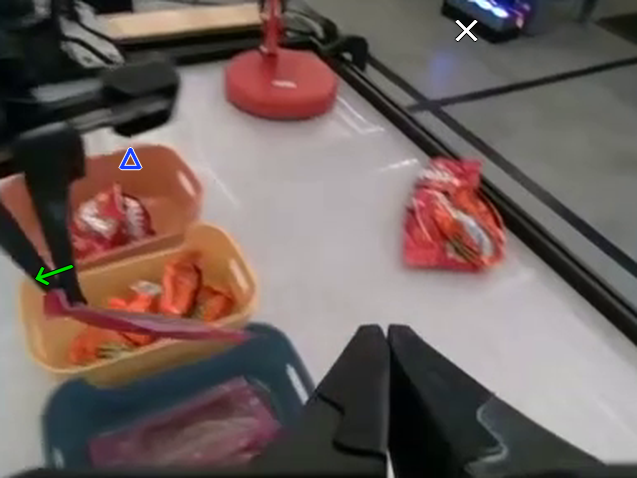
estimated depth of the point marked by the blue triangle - 507 mm
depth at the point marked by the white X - 3145 mm
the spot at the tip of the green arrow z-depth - 254 mm
